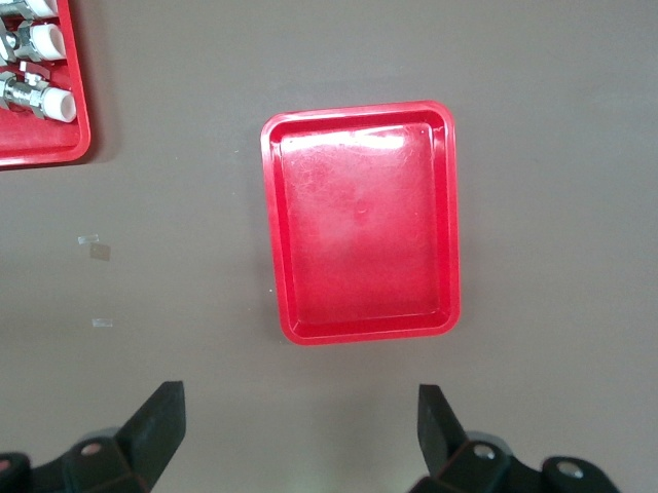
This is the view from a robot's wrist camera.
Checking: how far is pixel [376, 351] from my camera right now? Around 24.5 inches.
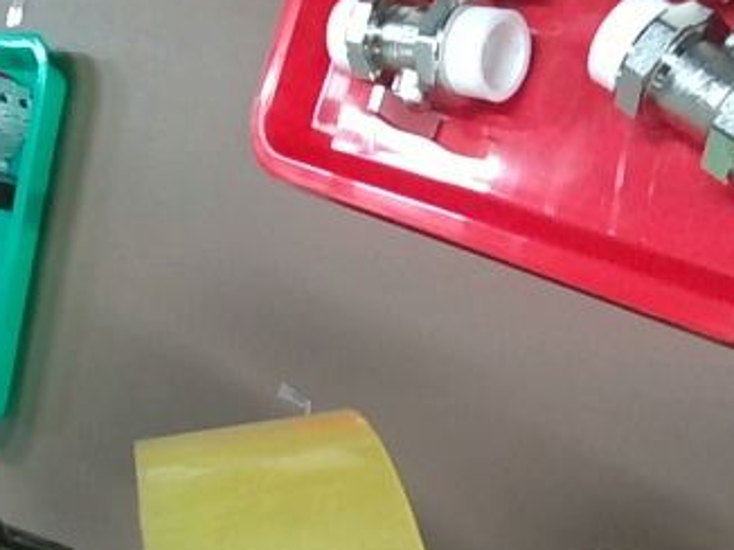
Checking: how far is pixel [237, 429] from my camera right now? Around 6.9 inches.
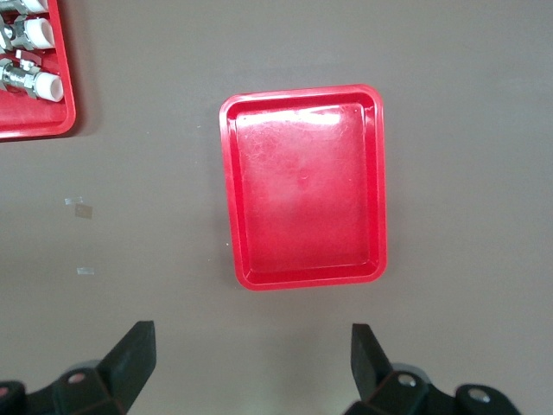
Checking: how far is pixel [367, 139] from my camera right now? Around 22.3 inches.
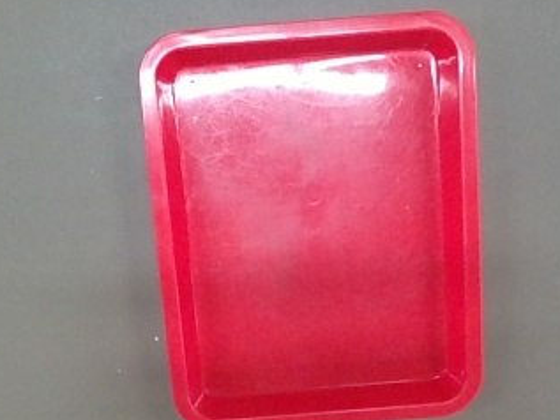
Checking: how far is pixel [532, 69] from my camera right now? Around 22.9 inches.
